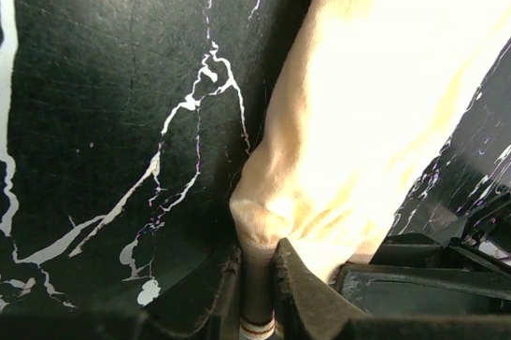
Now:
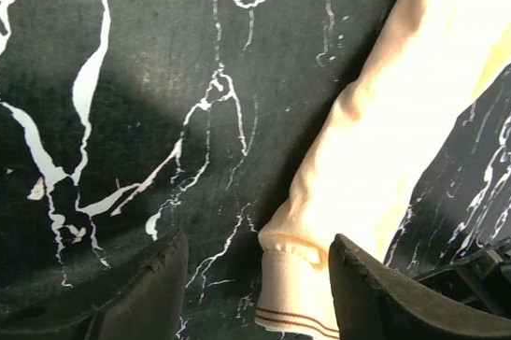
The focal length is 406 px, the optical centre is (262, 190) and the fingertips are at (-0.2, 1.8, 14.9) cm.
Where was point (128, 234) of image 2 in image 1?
[97, 271]
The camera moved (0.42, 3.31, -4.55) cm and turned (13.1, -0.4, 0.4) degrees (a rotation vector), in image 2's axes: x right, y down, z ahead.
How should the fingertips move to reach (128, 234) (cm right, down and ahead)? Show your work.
Same point in image 1: (97, 271)
Lens distortion: small
With the camera's turn undone = (97, 271) rotated by (-13.1, 0.4, -0.4) degrees = (89, 375)
Parallax in y = 375 - 234 = 141 px
Pixels from centre = 375 - 190 = 185 px
Depth = (focal length * move down - pixels from centre * move ahead) / parallax = (406 * 3.31 - 185 * (-4.55)) / 141 = (1343.86 - (-841.75)) / 141 = 2185.61 / 141 = 15.5 cm
Right of the camera = (x - centre x) * depth / focal length = (128 - 262) * 15.5 / 406 = -5.1 cm
Down from the camera = (y - centre y) * depth / focal length = (234 - 190) * 15.5 / 406 = 1.7 cm
Offset = (right, down, depth) - fingertips = (-5.1, 1.7, 15.5) - (-0.2, 1.8, 14.9) = (-4.9, -0.1, 0.6) cm
Would closing now pinch that exact spot? maybe
